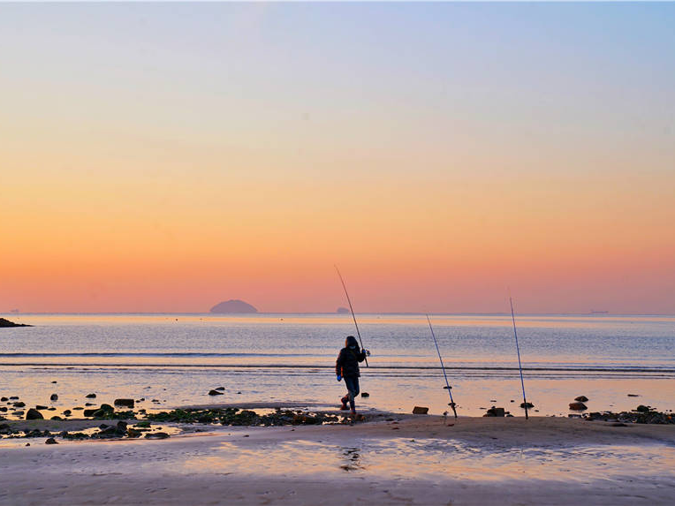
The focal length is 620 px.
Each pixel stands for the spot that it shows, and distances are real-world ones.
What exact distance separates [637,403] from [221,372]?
21801mm

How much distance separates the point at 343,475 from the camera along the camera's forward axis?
9.48m

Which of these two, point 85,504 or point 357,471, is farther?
point 357,471

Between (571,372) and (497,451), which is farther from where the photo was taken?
(571,372)

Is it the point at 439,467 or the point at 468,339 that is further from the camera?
the point at 468,339

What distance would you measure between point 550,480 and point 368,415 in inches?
373

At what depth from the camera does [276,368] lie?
3736 centimetres

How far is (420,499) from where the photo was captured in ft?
26.7

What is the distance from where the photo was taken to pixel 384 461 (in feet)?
34.8

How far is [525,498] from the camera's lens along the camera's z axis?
8.14m

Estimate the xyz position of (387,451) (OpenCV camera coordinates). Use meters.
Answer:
(0.94, 3.72, 11.52)

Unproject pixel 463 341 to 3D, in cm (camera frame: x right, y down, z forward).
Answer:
(1449, 1019, 7071)

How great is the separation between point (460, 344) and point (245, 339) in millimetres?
28386

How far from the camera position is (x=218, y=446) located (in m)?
12.3

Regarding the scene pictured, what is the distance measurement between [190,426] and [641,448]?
424 inches

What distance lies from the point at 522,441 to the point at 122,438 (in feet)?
28.4

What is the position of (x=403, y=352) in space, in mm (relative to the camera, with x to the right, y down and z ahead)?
(5593, 8492, 52275)

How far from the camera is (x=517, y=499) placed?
8104 millimetres

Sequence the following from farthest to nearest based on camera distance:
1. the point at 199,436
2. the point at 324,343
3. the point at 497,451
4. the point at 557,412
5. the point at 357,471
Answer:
the point at 324,343, the point at 557,412, the point at 199,436, the point at 497,451, the point at 357,471

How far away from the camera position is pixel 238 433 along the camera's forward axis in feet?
48.6

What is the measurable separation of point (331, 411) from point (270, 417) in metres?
2.49

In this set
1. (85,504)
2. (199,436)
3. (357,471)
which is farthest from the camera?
(199,436)

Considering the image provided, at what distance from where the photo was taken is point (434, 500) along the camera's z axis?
26.5 feet
